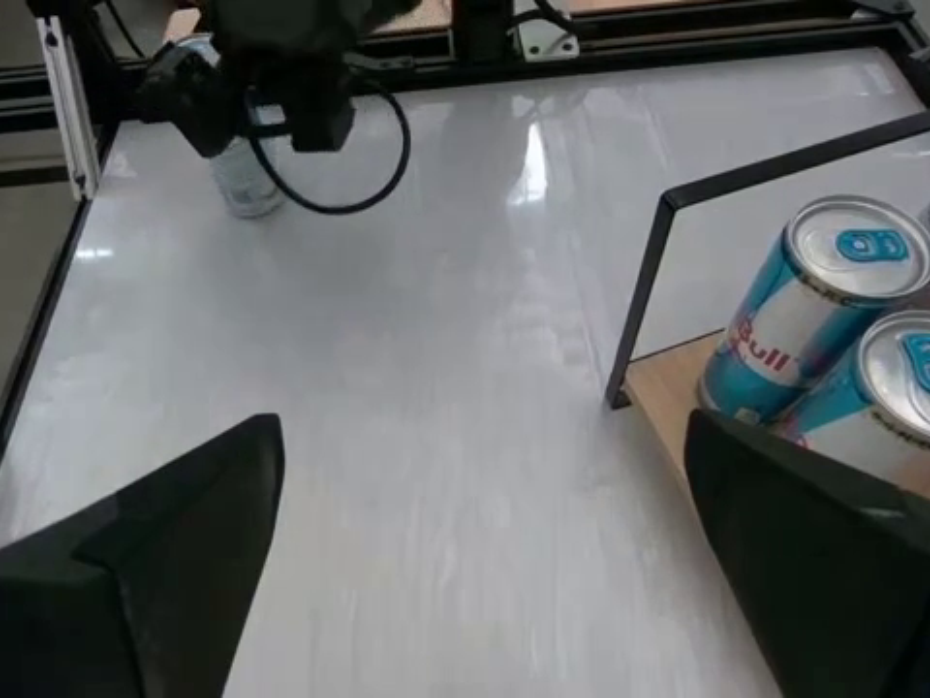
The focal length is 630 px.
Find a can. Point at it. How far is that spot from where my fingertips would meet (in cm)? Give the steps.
Where the fingertips would meet: pixel (482, 455), depth ≈ 10.9 cm
Can: pixel (855, 258), depth ≈ 23.6 cm
Forward = object depth - fingertip depth = 23.6 - 10.9 = 12.7 cm
Right of the fingertips ≈ 15.4 cm
Down from the fingertips ≈ -5.2 cm
Total distance = √(forward² + right² + down²) = √(12.7² + 15.4² + (-5.2)²) = 20.6 cm
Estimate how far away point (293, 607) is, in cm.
35.8
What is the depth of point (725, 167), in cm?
50.5
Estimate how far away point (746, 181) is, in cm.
25.6
